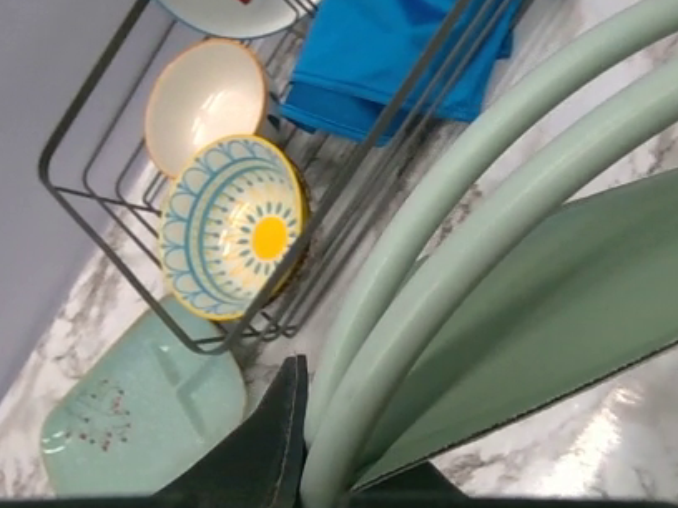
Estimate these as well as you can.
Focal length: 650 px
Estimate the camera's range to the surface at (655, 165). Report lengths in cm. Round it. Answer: 40
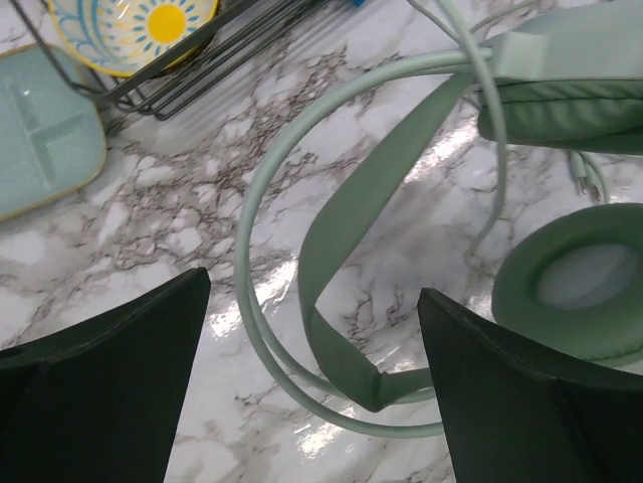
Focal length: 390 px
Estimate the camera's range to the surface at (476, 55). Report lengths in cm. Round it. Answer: 14
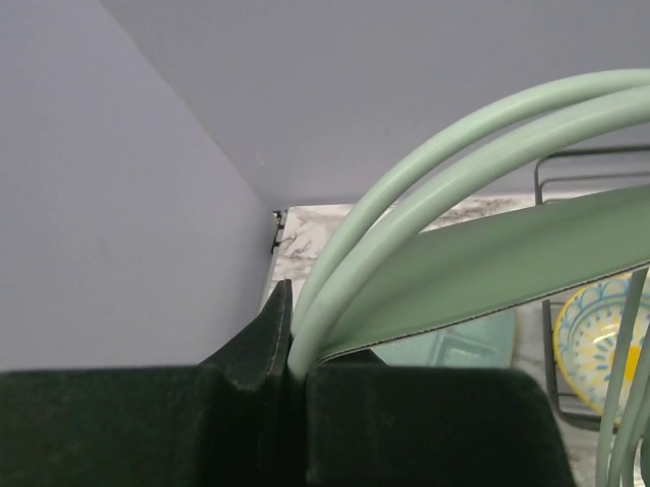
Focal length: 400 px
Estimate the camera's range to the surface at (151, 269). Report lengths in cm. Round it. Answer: 40
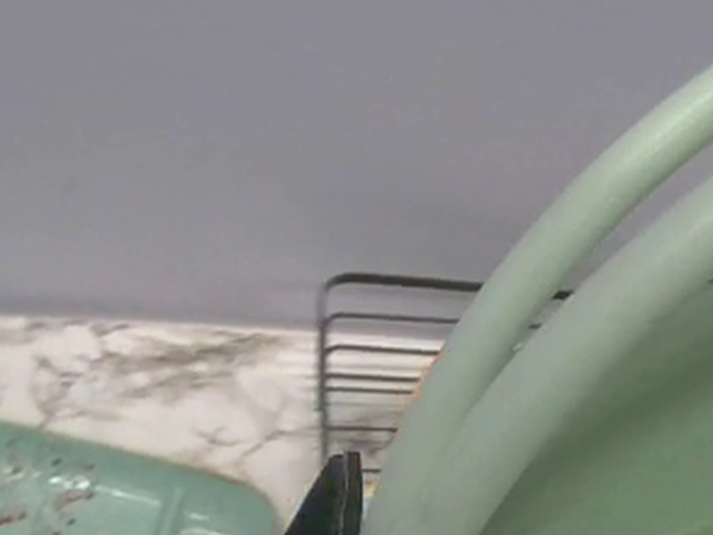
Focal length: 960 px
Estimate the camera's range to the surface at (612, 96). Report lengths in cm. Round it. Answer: 53
